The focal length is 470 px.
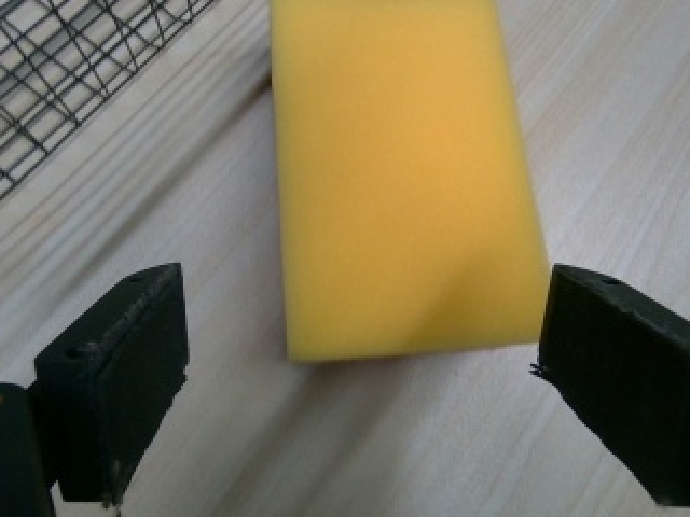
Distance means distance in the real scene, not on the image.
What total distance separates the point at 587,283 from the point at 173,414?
0.371 feet

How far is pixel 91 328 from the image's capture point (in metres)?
0.07

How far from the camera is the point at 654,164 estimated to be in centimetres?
17.3

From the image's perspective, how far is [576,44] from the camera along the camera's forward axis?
180mm

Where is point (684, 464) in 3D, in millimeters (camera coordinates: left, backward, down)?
(-47, -67, 29)

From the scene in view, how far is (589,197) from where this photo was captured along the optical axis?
0.17m

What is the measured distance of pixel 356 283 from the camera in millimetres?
117

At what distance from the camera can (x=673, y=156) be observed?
175mm

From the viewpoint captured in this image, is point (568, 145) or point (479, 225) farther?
point (568, 145)

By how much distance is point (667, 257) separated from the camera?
165mm

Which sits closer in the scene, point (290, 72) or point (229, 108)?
point (290, 72)

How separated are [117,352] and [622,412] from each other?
3.13 inches

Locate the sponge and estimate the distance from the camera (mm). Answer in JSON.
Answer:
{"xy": [404, 175], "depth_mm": 123}

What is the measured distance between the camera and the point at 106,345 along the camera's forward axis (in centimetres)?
6.5

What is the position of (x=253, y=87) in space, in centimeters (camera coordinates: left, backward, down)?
(3.2, -16.0, -5.9)

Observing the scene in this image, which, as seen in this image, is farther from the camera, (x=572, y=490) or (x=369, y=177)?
(x=572, y=490)

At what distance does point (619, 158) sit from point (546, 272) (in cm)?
7.7

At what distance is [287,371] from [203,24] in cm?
12.4
